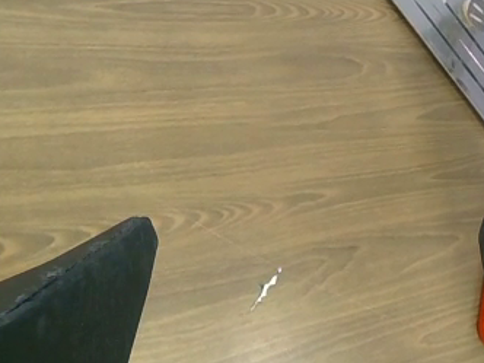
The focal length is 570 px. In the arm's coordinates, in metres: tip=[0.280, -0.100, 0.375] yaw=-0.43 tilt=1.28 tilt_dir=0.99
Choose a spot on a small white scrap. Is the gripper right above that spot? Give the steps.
Small white scrap: pixel (273, 280)
Going straight down, the gripper lands at: (123, 327)
Gap right in the image ≈ 0.127 m
Gap up in the image ≈ 0.045 m
Image right, in the arm's axes = (cos(yaw), sin(yaw)) = (cos(-0.43), sin(-0.43)) = (0.909, -0.417)
Image up, in the arm's axes = (-sin(yaw), cos(yaw)) = (0.417, 0.909)
Move = gap right * image right + gap up * image up = 0.127 * (0.909, -0.417) + 0.045 * (0.417, 0.909) = (0.134, -0.012) m
Goal = tip + move = (0.280, -0.100) + (0.134, -0.012) = (0.414, -0.112) m
Length of the move = sqrt(0.134^2 + (-0.012)^2) = 0.135 m
Lined up (within 0.02 m)? 0.135 >= 0.02, so no
